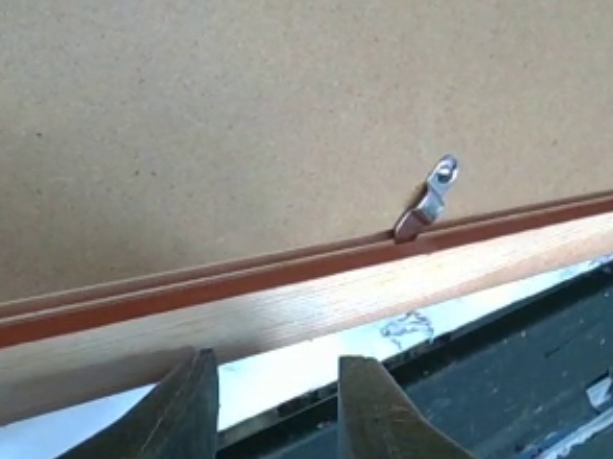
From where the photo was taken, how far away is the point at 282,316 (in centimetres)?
16.0

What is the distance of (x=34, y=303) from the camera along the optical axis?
0.134 metres

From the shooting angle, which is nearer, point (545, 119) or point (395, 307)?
point (395, 307)

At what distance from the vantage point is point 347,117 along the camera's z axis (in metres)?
0.161

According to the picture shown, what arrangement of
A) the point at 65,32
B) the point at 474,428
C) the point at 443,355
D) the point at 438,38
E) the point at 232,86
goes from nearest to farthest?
1. the point at 65,32
2. the point at 232,86
3. the point at 438,38
4. the point at 443,355
5. the point at 474,428

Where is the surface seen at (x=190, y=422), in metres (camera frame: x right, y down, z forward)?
(-0.016, 0.027, 0.113)

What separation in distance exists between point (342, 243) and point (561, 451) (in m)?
0.183

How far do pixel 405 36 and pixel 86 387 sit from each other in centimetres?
8.9

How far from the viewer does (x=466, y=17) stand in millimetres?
171

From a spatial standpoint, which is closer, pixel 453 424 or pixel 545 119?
pixel 545 119

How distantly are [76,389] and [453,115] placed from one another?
98mm

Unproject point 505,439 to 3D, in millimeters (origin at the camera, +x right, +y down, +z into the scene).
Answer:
(70, 74, 283)

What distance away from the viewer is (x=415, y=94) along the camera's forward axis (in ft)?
0.559

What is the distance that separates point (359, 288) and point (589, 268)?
13.3 cm

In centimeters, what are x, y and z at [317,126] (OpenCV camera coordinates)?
(0.2, -2.0, 15.7)

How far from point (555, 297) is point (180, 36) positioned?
0.611 ft

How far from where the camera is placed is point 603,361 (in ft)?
1.006

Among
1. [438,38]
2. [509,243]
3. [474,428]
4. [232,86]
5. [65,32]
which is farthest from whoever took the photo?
[474,428]

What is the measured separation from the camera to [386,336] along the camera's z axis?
213mm

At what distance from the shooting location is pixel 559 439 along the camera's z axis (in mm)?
307

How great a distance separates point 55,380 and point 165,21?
6.0cm

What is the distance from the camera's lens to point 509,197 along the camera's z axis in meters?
0.205

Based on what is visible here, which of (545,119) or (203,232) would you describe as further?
(545,119)
